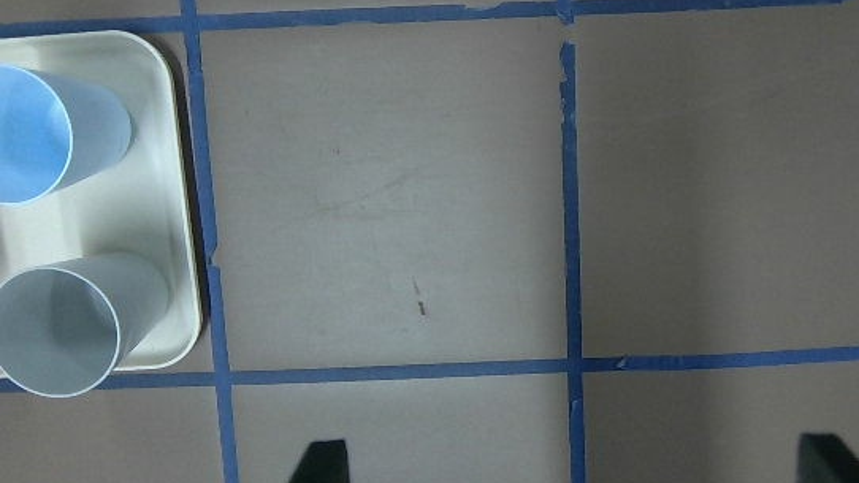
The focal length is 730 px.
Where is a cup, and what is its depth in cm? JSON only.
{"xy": [75, 314], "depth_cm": 46.9}
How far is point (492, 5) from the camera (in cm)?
46.7
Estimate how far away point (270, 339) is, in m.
0.497
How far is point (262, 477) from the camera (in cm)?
51.1
